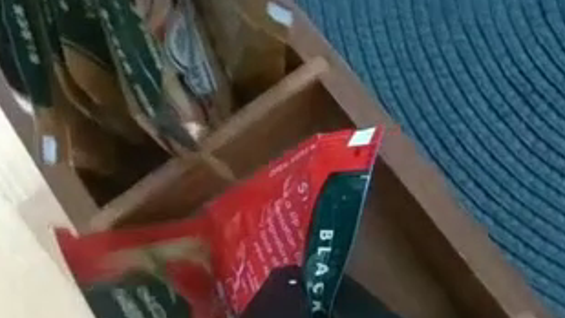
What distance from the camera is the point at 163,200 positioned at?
129mm

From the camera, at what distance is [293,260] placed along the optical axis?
0.10 metres

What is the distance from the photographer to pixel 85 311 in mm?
180

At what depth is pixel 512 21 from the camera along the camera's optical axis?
197 millimetres

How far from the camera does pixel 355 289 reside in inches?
3.65

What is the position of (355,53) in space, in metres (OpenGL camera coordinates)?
(0.023, 0.034, -0.194)

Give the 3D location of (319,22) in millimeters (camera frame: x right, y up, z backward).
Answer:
(12, 44, -197)

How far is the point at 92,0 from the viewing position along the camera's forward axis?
0.12 m

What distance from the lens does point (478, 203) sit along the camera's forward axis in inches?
7.11

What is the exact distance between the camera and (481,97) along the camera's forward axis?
190 millimetres

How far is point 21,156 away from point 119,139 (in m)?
0.08

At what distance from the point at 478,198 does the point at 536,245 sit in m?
0.02

